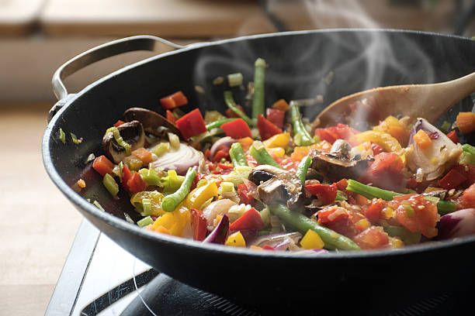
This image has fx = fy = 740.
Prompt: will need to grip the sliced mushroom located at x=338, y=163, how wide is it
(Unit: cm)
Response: 2.6

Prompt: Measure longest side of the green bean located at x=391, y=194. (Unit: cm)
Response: 6.9

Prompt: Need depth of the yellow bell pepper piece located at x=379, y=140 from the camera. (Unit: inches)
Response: 20.1

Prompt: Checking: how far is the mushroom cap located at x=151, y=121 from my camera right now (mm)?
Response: 520

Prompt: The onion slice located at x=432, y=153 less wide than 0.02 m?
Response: No.

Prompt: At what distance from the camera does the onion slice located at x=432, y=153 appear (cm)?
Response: 48.2

